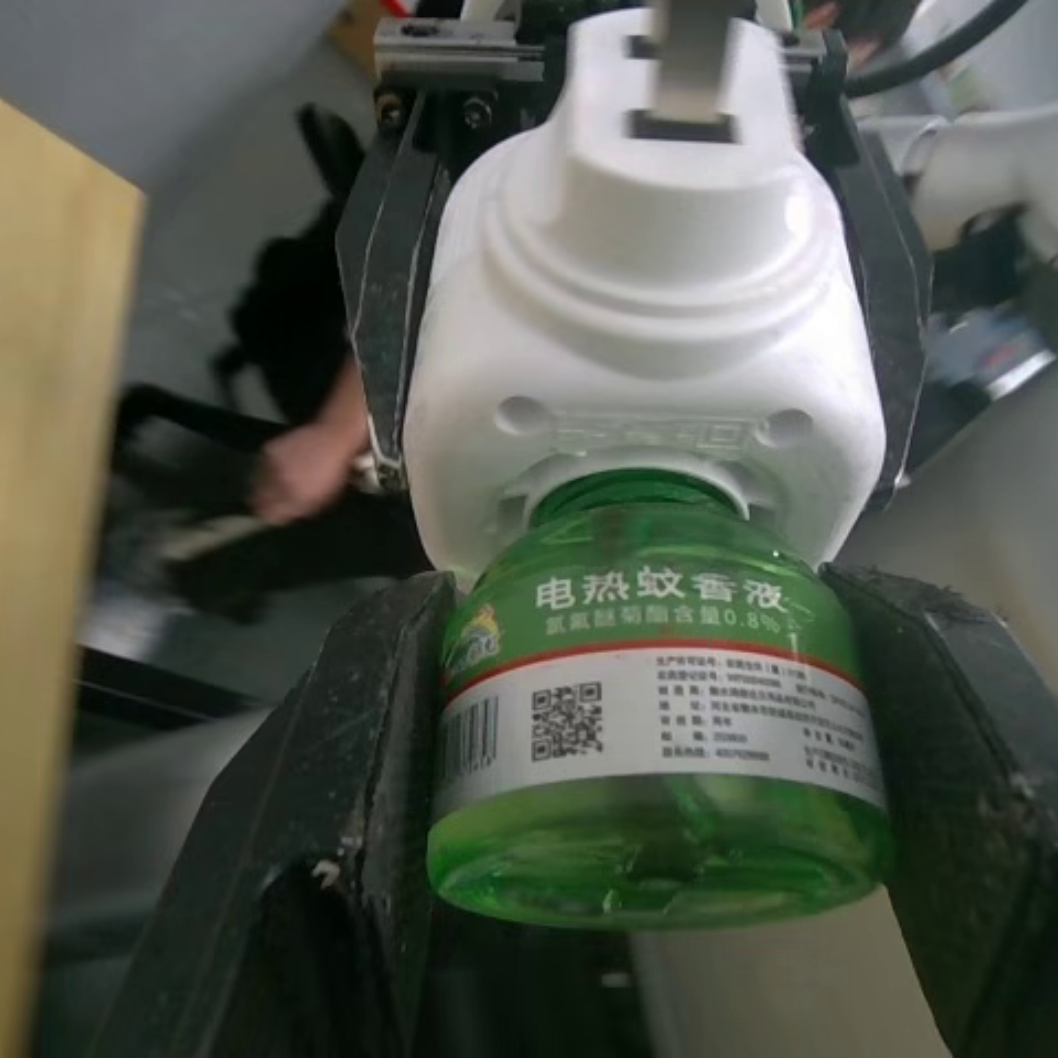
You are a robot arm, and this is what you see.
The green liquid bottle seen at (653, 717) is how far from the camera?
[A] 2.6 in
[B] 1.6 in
A
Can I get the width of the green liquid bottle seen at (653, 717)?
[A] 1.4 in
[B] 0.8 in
A
